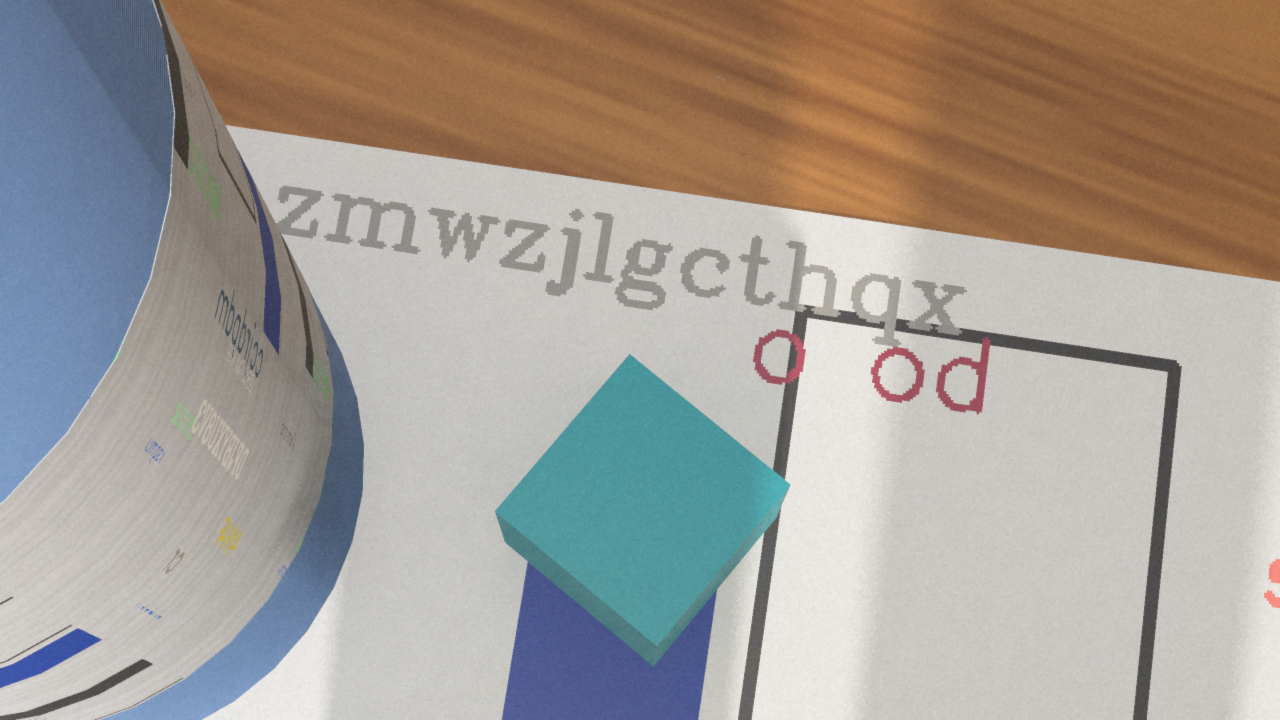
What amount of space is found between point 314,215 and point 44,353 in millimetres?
182

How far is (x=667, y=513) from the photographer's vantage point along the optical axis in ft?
1.045

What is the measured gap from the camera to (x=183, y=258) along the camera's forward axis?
20.7cm

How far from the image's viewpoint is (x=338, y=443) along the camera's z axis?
318 mm

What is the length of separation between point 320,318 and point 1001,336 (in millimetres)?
109

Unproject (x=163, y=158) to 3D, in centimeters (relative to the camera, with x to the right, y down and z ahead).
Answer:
(-4.1, -1.8, 19.5)

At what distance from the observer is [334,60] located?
366 millimetres

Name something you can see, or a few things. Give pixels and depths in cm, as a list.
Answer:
- cube (641,509): 31.8 cm

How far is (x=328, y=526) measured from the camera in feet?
1.058

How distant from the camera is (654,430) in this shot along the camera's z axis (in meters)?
0.321

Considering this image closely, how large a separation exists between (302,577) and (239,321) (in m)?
0.090

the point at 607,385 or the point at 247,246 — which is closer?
the point at 247,246

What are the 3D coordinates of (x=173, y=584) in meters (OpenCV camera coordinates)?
(-0.054, 0.026, 0.257)

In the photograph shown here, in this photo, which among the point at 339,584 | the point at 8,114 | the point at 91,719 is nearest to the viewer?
the point at 8,114

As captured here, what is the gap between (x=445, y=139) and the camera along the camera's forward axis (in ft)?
1.190

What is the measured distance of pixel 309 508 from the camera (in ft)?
0.995

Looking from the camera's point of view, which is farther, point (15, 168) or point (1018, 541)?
point (1018, 541)

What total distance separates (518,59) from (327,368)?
3.15 inches
